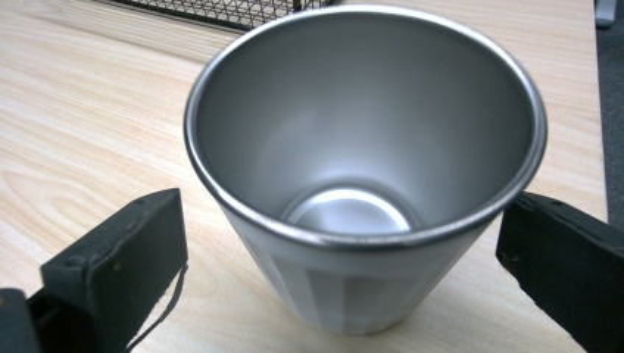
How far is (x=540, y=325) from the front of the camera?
0.138 m

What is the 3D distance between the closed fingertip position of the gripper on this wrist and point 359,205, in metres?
0.039

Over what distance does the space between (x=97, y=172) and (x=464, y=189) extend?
0.215 meters

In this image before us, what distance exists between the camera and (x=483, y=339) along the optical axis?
137 millimetres

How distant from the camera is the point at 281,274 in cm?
8.6

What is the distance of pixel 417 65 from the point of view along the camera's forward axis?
11.2 centimetres

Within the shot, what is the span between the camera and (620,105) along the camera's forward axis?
1.061m

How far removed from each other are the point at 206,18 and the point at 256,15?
0.048 m

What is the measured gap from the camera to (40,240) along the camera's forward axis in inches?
7.08

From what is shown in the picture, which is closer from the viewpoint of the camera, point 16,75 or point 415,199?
point 415,199

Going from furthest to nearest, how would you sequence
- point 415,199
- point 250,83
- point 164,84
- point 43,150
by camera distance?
point 164,84 > point 43,150 > point 415,199 > point 250,83

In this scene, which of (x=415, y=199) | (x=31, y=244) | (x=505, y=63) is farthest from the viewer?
(x=31, y=244)

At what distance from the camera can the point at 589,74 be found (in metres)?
0.232

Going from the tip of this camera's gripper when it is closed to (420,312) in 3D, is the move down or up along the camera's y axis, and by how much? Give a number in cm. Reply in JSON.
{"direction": "down", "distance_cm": 5.6}

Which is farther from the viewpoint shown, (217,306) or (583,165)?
(583,165)

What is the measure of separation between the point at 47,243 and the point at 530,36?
1.234ft

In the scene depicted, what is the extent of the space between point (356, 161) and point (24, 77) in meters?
0.315

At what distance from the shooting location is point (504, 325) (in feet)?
0.457

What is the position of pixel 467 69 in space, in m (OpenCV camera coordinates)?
(0.049, -0.033, 0.100)

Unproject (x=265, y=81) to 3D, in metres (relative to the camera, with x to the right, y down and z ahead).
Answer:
(-0.016, -0.033, 0.112)

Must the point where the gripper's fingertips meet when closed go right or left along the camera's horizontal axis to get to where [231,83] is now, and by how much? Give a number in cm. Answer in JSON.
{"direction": "left", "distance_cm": 3.4}

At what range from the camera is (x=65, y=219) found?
0.187 m

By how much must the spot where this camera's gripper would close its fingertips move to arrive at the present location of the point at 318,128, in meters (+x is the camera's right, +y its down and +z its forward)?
(-0.006, -0.026, 0.022)

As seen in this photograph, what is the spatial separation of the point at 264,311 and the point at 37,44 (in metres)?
0.352

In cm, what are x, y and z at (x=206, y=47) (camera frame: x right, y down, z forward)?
(-9.5, -11.6, 28.8)

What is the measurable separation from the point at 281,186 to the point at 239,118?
0.132 feet

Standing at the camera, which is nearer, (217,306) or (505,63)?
(505,63)
